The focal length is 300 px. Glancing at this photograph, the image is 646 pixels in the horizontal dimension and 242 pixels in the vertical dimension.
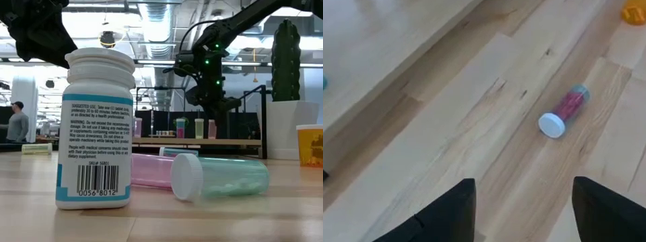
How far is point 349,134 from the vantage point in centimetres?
30.9

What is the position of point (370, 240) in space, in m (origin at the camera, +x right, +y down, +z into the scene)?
(-0.094, 0.099, 0.246)

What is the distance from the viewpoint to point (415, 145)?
11.85 inches

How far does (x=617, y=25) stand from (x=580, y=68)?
108 mm

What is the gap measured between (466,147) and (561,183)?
3.83 inches

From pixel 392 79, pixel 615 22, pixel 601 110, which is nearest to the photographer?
pixel 392 79

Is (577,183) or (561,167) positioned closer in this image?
(577,183)

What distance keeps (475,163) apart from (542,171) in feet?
0.210

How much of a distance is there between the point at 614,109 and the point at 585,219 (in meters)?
0.263

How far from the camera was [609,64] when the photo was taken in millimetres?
367

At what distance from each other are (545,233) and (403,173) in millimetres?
139

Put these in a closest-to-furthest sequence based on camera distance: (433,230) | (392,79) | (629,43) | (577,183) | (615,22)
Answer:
(433,230) < (577,183) < (392,79) < (629,43) < (615,22)

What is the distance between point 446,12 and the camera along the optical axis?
1.155ft

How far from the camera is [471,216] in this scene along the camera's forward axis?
0.305 feet

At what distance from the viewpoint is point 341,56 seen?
0.310 meters

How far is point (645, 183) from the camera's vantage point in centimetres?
27.3

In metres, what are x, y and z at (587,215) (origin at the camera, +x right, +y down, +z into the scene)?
(0.032, 0.029, 0.090)

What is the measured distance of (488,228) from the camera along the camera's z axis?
25.1 cm

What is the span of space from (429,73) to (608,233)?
1.020ft

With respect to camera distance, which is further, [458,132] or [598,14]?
[598,14]

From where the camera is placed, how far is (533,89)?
0.344 m

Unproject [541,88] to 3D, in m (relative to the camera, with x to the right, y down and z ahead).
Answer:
(0.066, -0.037, 0.345)

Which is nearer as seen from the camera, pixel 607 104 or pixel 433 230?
pixel 433 230
